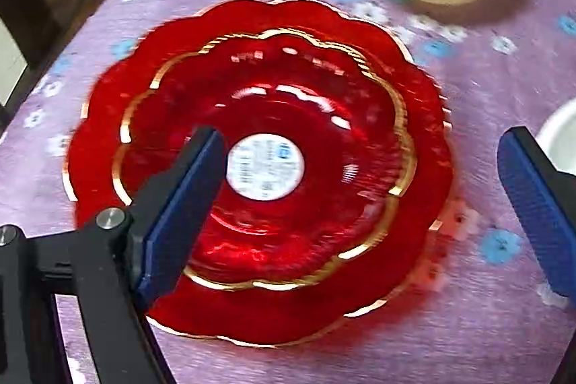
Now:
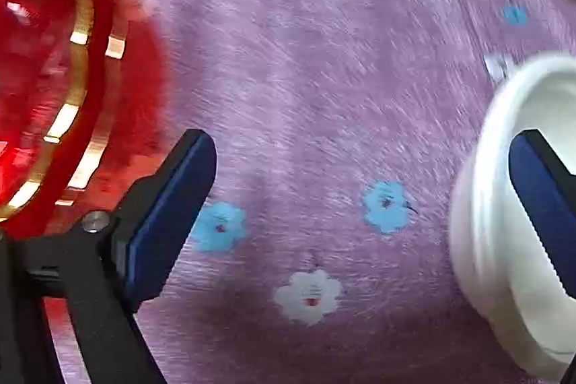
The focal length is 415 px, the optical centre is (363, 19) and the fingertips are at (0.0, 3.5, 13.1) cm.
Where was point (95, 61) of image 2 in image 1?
[417, 139]
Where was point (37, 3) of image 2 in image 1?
[337, 96]
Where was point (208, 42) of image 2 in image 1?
[476, 121]
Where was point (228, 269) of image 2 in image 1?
[507, 276]
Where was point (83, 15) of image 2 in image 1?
[398, 106]
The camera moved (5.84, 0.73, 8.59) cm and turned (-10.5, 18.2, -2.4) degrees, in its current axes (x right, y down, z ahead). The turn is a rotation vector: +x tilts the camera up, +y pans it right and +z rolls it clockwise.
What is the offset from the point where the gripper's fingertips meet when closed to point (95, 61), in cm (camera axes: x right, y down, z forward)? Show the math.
Match in image 1: (417, 139)
Lens distortion: too large to triangulate
Estimated depth ≈ 12.2 cm
Right of the camera ≈ -9.3 cm
Down from the camera ≈ 1.5 cm
From the fingertips = (right, down, depth) − fingertips = (-9.3, 1.5, 12.2) − (0.0, 3.5, 13.1) = (-9.3, -2.0, -0.9) cm
Between the fingers? no
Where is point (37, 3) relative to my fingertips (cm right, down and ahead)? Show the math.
Match in image 1: (337, 96)
Lens distortion: too large to triangulate
Estimated depth ≈ 14.8 cm
Right of the camera ≈ -15.1 cm
Down from the camera ≈ -0.7 cm
From the fingertips = (right, down, depth) − fingertips = (-15.1, -0.7, 14.8) − (0.0, 3.5, 13.1) = (-15.1, -4.2, 1.7) cm
Between the fingers? no
